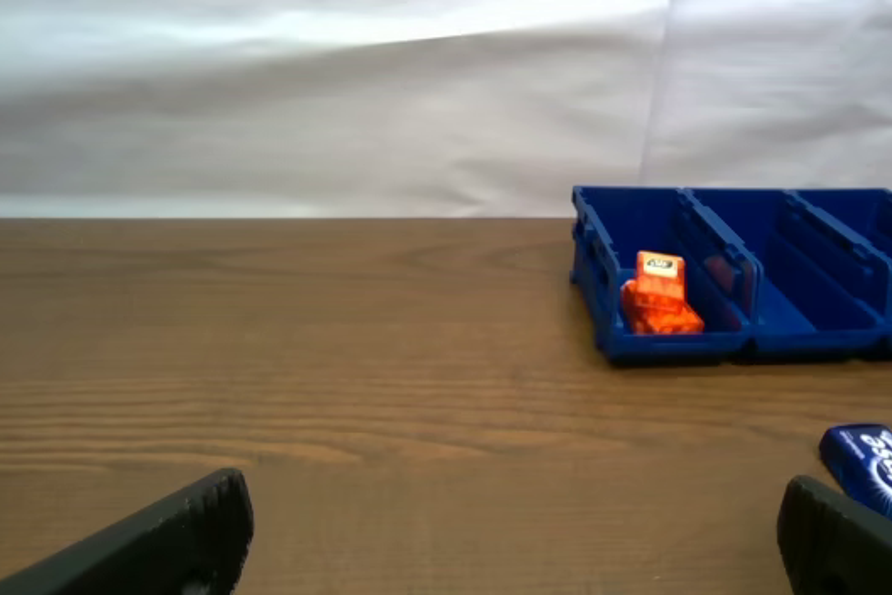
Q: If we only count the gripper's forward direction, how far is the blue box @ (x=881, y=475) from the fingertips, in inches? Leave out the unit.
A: 6.2
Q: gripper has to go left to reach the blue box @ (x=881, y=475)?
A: Nope.
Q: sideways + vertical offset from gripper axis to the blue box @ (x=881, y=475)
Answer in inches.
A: right 7.5, then down 5.3
